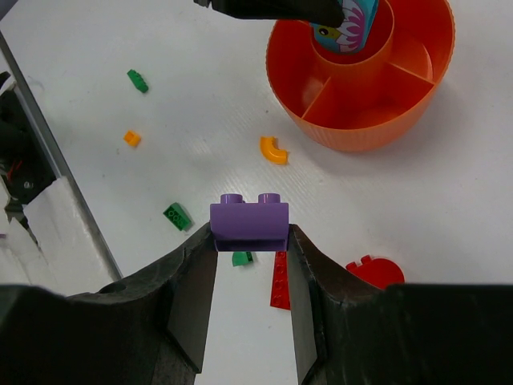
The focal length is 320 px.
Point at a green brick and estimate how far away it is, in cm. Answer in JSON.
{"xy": [173, 212], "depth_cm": 38.2}
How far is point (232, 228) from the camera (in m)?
0.13
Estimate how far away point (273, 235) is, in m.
0.13
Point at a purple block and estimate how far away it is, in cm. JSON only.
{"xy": [243, 226], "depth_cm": 12.5}
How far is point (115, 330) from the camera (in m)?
0.05
